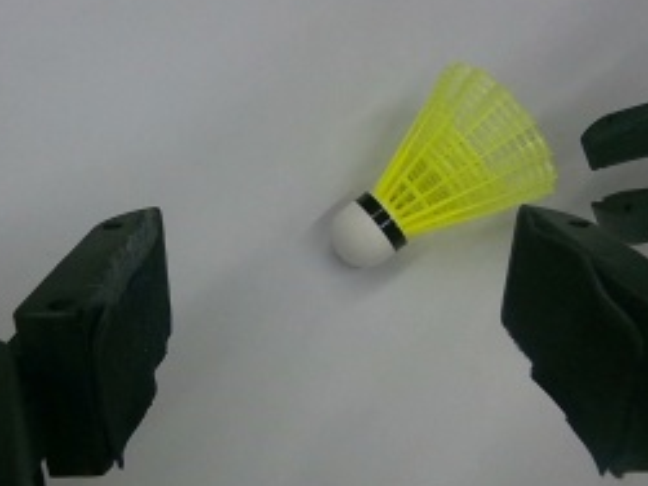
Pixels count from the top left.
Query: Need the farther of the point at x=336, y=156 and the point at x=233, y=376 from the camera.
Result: The point at x=336, y=156.
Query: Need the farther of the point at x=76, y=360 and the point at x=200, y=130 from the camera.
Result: The point at x=200, y=130.
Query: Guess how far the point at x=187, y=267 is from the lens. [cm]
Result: 22.4cm.
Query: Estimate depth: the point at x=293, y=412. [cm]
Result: 21.4cm.
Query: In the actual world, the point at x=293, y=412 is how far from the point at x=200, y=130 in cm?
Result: 12.5cm.
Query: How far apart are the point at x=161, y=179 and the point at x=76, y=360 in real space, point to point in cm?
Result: 17.2cm.
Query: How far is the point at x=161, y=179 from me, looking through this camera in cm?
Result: 23.4cm.
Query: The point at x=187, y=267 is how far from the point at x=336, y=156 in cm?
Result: 8.2cm.
